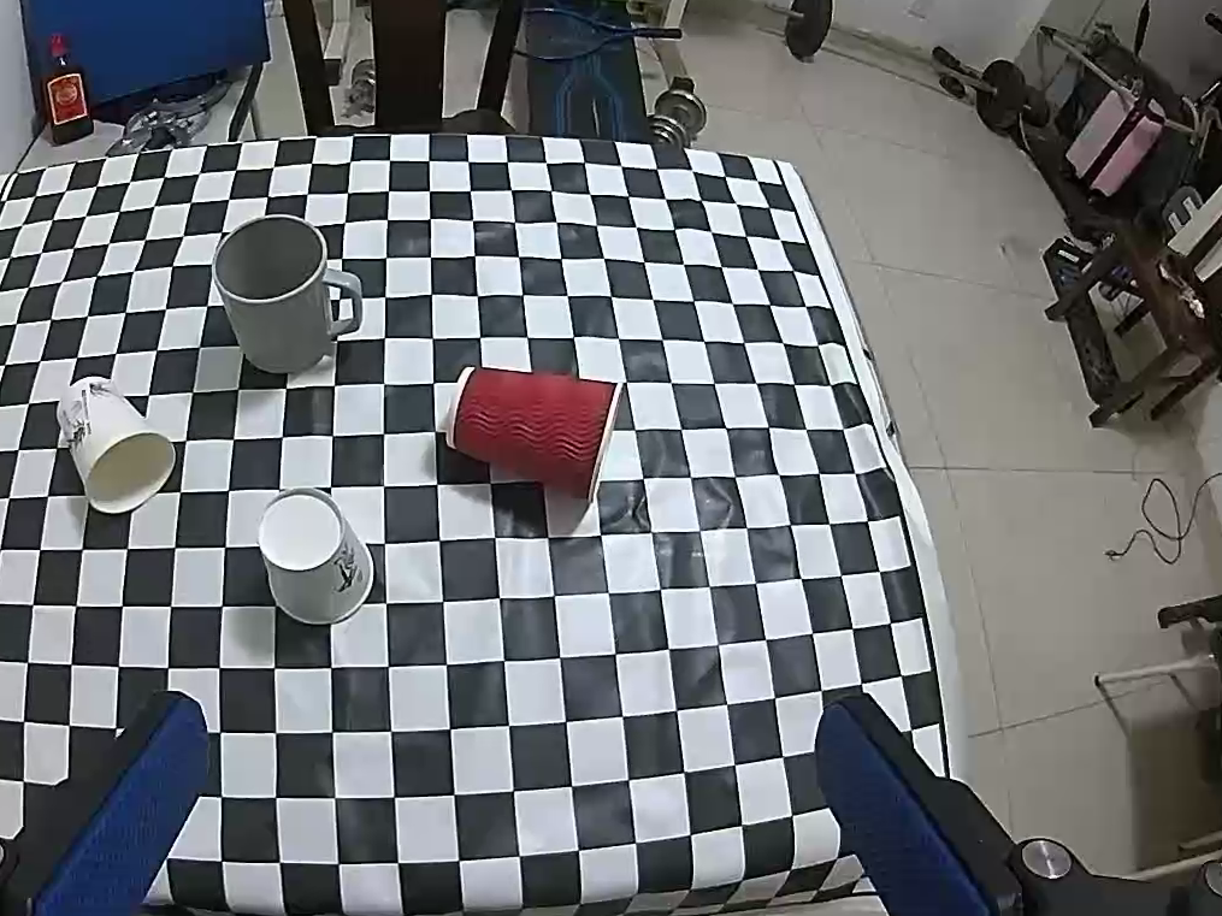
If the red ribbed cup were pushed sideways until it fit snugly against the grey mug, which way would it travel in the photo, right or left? left
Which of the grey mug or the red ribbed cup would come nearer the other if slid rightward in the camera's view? the grey mug
